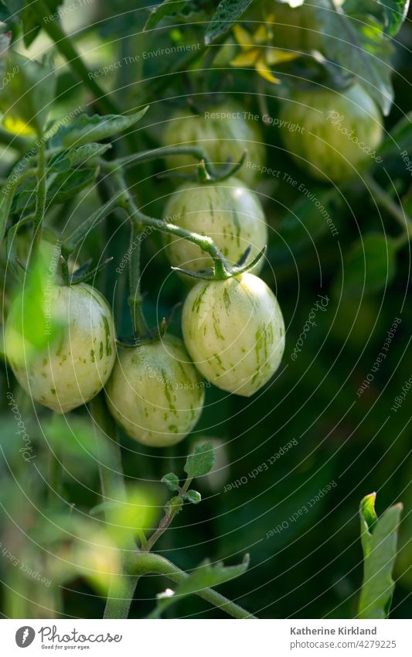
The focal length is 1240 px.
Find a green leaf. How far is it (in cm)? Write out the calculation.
Location: (378, 558)
Opposite edges: (373, 493), (375, 617)
Size in pixels = √((375 − 373)² + (617 − 493)²) = 124 px
True size ≈ 4.5 cm
Distance from the camera = focal length × true size ÷ size in pixels = 1240 × 4.5 ÷ 124 = 45.0 cm
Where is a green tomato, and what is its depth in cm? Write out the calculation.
Location: (71, 350)
Opposite edges: (46, 405), (88, 286)
Size in pixels = √((88 − 46)² + (405 − 286)²) = 126 px
True size ≈ 4.7 cm
Distance from the camera = focal length × true size ÷ size in pixels = 1240 × 4.7 ÷ 126 = 46.3 cm
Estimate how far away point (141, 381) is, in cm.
47.3
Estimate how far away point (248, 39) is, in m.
0.551
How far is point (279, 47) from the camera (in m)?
0.564
